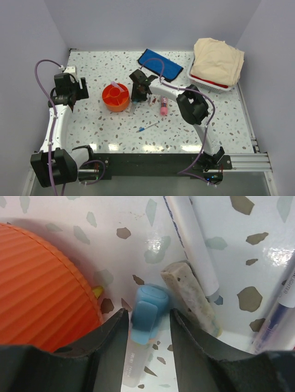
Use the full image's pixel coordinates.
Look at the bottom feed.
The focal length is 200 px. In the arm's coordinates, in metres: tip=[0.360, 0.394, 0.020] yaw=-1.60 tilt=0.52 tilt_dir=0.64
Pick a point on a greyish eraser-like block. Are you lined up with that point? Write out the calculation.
Greyish eraser-like block: pixel (187, 291)
Where the gripper would land: (148, 312)
Gap right in the image ≈ 0.028 m
Gap up in the image ≈ 0.029 m
Image right, in the arm's axes = (cos(yaw), sin(yaw)) = (cos(-1.60), sin(-1.60)) = (-0.029, -1.000)
Image up, in the arm's axes = (-sin(yaw), cos(yaw)) = (1.000, -0.029)
Move = gap right · image right + gap up · image up = 0.028 · (-0.029, -1.000) + 0.029 · (1.000, -0.029) = (0.028, -0.029) m
New position = tip + move = (0.360, 0.394) + (0.028, -0.029) = (0.388, 0.365) m
Distance to move = √(0.028² + (-0.029)²) = 0.040 m
Lined up (within 0.02 m)? 0.040 ≥ 0.02, so no
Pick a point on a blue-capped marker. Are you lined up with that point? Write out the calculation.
Blue-capped marker: pixel (149, 309)
Where the gripper would land: (148, 312)
Gap right in the image ≈ 0.004 m
Gap up in the image ≈ 0.010 m
Image right, in the arm's axes = (cos(yaw), sin(yaw)) = (cos(-1.60), sin(-1.60)) = (-0.029, -1.000)
Image up, in the arm's axes = (-sin(yaw), cos(yaw)) = (1.000, -0.029)
Move = gap right · image right + gap up · image up = 0.004 · (-0.029, -1.000) + 0.010 · (1.000, -0.029) = (0.010, -0.004) m
New position = tip + move = (0.360, 0.394) + (0.010, -0.004) = (0.370, 0.390) m
Distance to move = √(0.010² + (-0.004)²) = 0.011 m
Lined up (within 0.02 m)? 0.011 < 0.02, so yes
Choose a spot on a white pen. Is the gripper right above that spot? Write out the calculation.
White pen: pixel (184, 225)
Where the gripper would land: (148, 312)
Gap right in the image ≈ 0.023 m
Gap up in the image ≈ 0.065 m
Image right, in the arm's axes = (cos(yaw), sin(yaw)) = (cos(-1.60), sin(-1.60)) = (-0.029, -1.000)
Image up, in the arm's axes = (-sin(yaw), cos(yaw)) = (1.000, -0.029)
Move = gap right · image right + gap up · image up = 0.023 · (-0.029, -1.000) + 0.065 · (1.000, -0.029) = (0.064, -0.025) m
New position = tip + move = (0.360, 0.394) + (0.064, -0.025) = (0.424, 0.369) m
Distance to move = √(0.064² + (-0.025)²) = 0.069 m
Lined up (within 0.02 m)? 0.069 ≥ 0.02, so no
